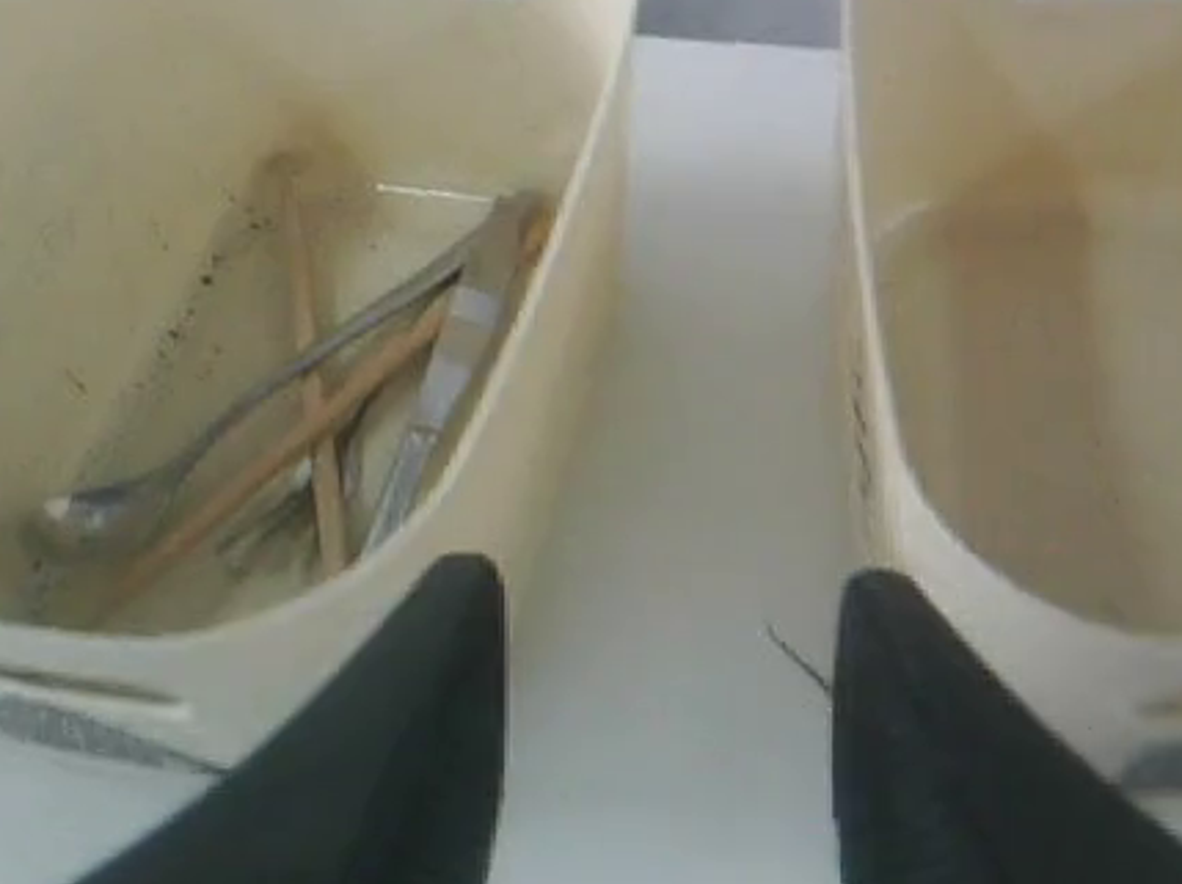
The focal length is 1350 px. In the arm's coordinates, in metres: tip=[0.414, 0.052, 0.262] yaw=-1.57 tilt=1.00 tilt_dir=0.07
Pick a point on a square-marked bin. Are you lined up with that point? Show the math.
Square-marked bin: at (45, 251)
Spot straight below the gripper: below the image
Offset right in the image ≈ -0.200 m
Offset up in the image ≈ 0.205 m
Image right, in the arm's axes = (cos(yaw), sin(yaw)) = (cos(-1.57), sin(-1.57)) = (0.001, -1.000)
Image up, in the arm's axes = (-sin(yaw), cos(yaw)) = (1.000, 0.001)
Move = offset right × image right + offset up × image up = -0.200 × (0.001, -1.000) + 0.205 × (1.000, 0.001) = (0.205, 0.200) m
Goal = tip + move = (0.414, 0.052) + (0.205, 0.200) = (0.619, 0.252) m
Length of the move = √(0.205² + 0.200²) = 0.286 m
Lined up (within 0.02 m)? 0.286 ≥ 0.02, so no
